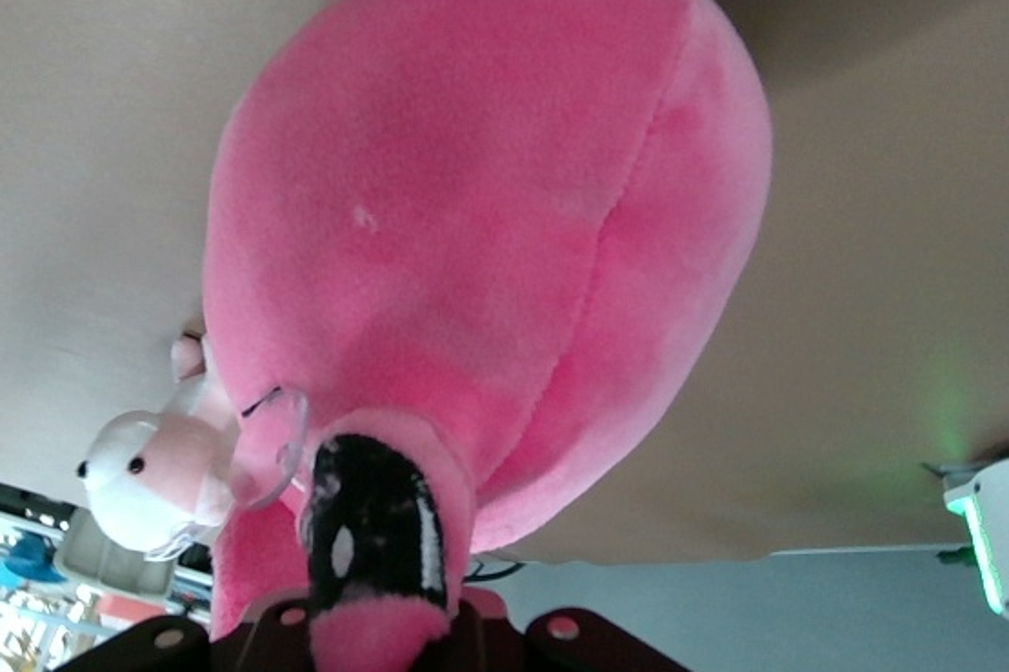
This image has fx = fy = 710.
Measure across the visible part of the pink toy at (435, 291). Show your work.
True size ≈ 12.1 cm
Edges: (233, 116), (623, 454)
Size in the image = sqrt((623 - 233)^2 + (454 - 116)^2) = 516 px
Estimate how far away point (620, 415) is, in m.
0.153
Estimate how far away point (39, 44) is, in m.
0.330
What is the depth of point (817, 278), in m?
0.360
